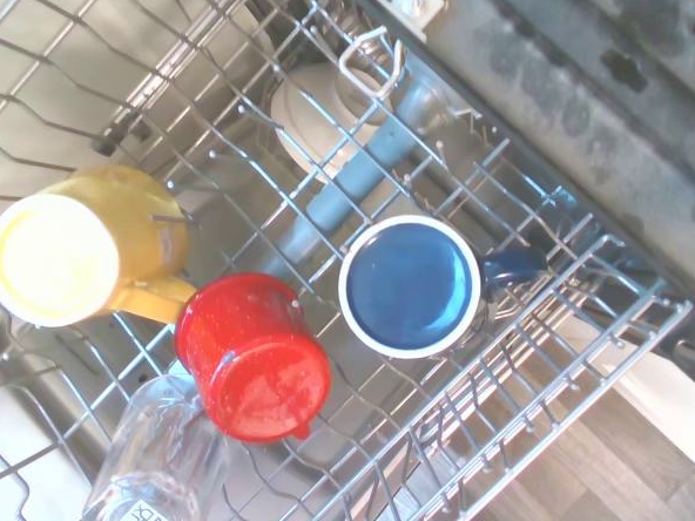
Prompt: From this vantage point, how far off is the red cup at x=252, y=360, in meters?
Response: Roughly 0.418 m from the viewpoint.

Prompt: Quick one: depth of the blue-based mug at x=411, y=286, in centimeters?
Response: I'd say 41.6 cm.

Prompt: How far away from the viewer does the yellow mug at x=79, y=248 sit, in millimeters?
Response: Its depth is about 425 mm.

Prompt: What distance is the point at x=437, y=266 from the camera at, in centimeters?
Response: 41.2 cm or so.

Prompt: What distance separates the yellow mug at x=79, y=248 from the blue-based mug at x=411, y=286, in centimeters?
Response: They're about 20.0 cm apart.

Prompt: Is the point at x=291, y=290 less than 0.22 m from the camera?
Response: No.

